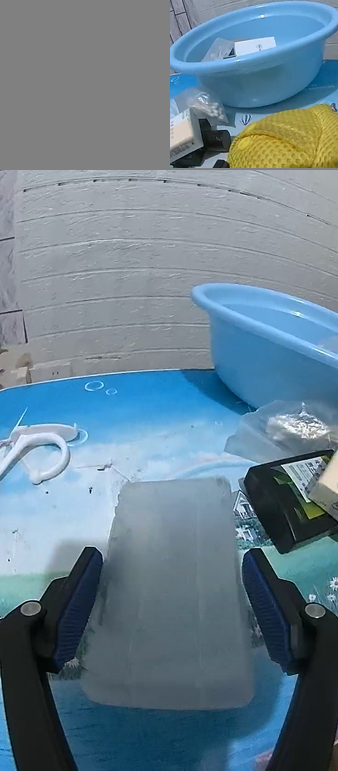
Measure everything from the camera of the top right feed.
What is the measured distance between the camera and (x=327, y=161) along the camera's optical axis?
0.09 meters

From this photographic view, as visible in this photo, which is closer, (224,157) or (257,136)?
(257,136)

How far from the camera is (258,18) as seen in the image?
1.220 feet

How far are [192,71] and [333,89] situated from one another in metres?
0.18

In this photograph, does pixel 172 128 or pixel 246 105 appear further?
pixel 246 105

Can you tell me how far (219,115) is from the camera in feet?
0.74

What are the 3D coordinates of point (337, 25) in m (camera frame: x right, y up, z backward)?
(0.091, 0.069, -0.194)

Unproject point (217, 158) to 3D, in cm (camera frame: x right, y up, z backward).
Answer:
(-4.3, -8.2, -20.1)

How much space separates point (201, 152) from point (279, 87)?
0.384 feet

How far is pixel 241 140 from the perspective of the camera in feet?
0.36

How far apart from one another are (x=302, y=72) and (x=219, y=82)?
0.10 m

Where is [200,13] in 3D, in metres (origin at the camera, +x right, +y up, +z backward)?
(-0.242, 0.317, -0.786)

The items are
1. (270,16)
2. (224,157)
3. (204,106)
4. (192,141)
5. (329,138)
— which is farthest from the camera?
(270,16)

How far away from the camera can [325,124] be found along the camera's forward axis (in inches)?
4.27

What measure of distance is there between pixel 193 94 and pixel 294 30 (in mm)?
213

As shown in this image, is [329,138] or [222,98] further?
[222,98]

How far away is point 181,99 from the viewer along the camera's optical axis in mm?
252

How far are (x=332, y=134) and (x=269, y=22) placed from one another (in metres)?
0.31

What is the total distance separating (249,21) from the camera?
37.5 cm

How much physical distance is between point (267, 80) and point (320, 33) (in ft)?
0.24

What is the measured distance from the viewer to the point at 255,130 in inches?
4.33

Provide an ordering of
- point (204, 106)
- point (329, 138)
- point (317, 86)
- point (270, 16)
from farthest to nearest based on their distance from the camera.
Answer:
point (270, 16), point (317, 86), point (204, 106), point (329, 138)

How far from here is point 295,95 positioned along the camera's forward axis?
258 mm
